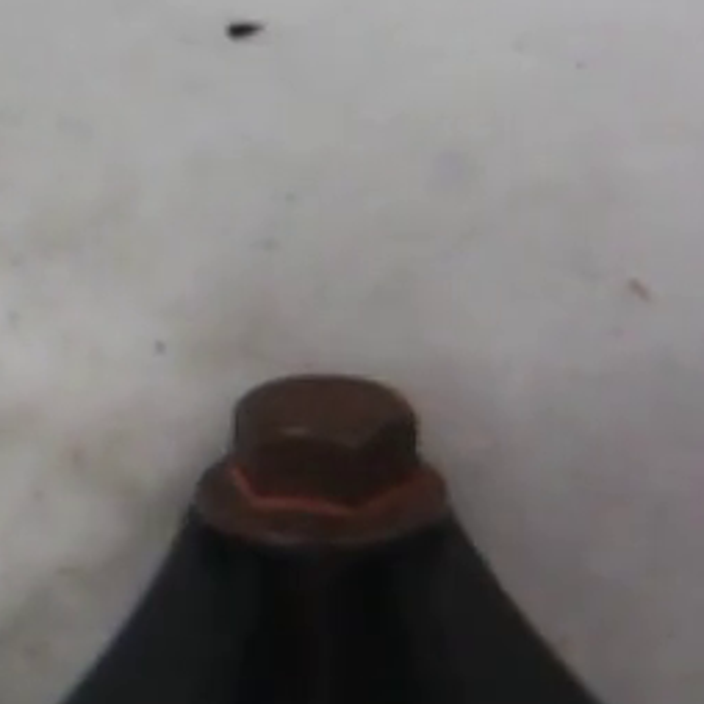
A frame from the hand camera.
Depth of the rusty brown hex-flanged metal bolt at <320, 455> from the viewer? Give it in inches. The camera is 4 in from the rusty brown hex-flanged metal bolt at <320, 455>.
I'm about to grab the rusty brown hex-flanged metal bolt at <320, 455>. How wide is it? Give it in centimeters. I'd estimate 2 cm.
